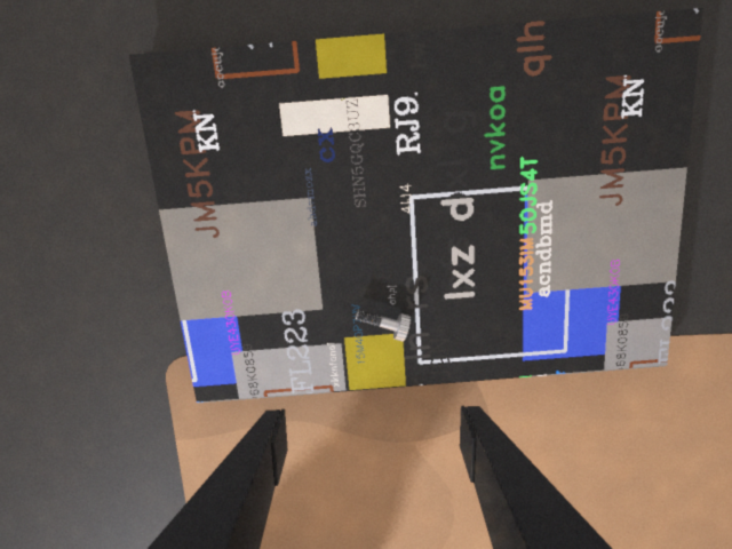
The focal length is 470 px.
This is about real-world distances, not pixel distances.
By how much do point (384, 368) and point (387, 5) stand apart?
0.13m

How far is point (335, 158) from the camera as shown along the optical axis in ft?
0.53

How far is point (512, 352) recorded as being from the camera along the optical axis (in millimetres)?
180

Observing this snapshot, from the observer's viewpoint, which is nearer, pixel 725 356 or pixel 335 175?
pixel 335 175

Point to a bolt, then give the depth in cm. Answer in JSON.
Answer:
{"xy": [387, 323], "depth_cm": 16.9}

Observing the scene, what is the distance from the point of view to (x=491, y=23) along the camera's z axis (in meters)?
0.16

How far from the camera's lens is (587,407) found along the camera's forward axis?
0.20 meters

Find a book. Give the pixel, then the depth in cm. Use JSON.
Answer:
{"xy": [423, 201], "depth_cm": 16.4}

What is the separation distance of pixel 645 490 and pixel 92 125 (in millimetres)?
269

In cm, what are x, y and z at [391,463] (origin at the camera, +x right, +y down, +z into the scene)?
(1.1, 8.2, 20.4)

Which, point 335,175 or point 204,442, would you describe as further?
point 204,442

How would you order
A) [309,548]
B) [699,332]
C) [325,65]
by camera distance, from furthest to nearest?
1. [309,548]
2. [699,332]
3. [325,65]

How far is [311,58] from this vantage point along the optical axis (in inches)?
5.97

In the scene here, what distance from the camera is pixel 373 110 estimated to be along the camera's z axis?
156mm

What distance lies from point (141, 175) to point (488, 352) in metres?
0.14

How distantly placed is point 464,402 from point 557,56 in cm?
13.3

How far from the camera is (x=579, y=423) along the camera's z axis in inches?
7.88

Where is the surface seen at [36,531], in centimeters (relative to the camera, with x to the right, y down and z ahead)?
(-14.7, 11.4, 21.0)

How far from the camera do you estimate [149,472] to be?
0.666 feet
